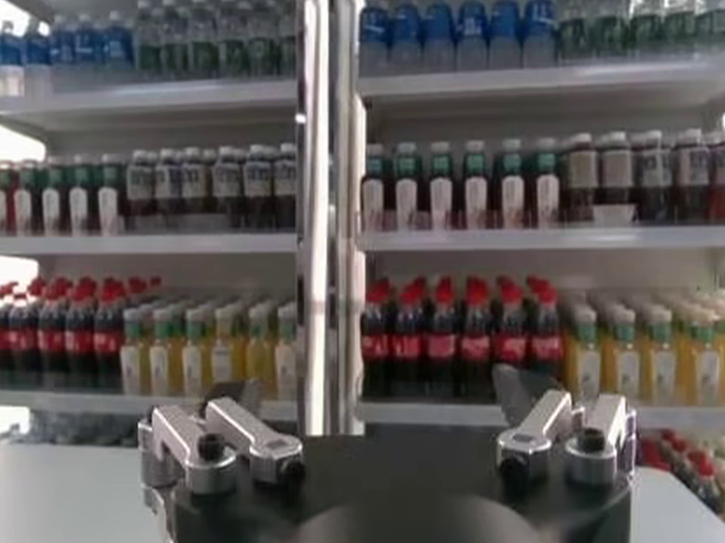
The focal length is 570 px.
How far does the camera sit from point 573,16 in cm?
118.7

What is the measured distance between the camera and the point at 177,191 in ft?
4.268

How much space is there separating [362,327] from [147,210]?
0.574m

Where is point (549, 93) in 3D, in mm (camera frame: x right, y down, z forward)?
(410, -391, 1237)

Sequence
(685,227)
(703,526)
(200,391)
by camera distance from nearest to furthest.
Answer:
(703,526) < (685,227) < (200,391)

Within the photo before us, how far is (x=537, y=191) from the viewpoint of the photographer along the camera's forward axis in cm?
117.3

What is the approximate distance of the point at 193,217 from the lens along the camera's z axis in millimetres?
1299

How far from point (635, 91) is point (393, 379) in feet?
2.706

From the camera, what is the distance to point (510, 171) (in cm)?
118.9

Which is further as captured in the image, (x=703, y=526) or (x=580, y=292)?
(x=580, y=292)

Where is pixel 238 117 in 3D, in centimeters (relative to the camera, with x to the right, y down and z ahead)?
(-31.1, -38.4, 142.2)

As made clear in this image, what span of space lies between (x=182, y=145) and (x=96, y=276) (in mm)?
461

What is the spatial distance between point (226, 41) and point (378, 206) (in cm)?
50.6

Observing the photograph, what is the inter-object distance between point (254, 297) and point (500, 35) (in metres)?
0.853

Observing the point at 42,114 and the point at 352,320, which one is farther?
the point at 42,114

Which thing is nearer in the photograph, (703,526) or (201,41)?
(703,526)

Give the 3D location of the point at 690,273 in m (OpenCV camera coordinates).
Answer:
(0.831, 0.005, 1.433)

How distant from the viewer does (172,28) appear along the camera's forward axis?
129.7 cm

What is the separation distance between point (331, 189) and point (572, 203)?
0.499 m

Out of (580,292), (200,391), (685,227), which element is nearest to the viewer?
(685,227)

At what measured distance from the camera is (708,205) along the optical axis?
1.138 meters

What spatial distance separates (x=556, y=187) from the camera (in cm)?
116.4

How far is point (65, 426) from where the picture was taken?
147.9 cm
